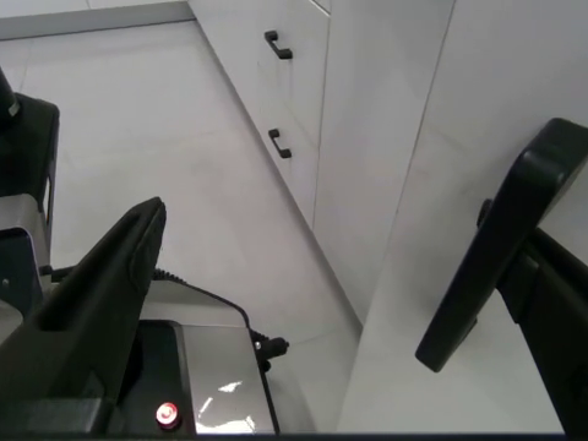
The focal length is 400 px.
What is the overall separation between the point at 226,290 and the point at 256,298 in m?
0.077

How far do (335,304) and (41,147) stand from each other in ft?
1.946

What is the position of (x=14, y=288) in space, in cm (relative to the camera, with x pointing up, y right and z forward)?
(-6.8, -27.9, 39.4)

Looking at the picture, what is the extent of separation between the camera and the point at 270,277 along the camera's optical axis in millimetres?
907

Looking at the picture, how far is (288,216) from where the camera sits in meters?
1.033

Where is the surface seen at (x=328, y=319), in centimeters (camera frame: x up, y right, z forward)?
(-20.4, 7.1, 81.8)

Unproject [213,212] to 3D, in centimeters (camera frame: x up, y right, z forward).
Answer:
(2.0, -21.7, 107.6)

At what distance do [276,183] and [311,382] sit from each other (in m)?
0.575

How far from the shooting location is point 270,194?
110.0 centimetres

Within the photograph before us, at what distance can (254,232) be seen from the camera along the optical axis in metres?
1.012

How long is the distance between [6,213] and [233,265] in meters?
0.558

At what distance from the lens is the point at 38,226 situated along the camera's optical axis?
17.35 inches

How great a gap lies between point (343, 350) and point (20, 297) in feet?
1.821

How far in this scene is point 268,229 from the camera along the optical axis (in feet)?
3.320

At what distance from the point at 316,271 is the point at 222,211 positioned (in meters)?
0.332

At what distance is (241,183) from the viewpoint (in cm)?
115.2

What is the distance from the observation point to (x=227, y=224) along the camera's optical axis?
1039mm

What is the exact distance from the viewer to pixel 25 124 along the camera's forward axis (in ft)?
1.737
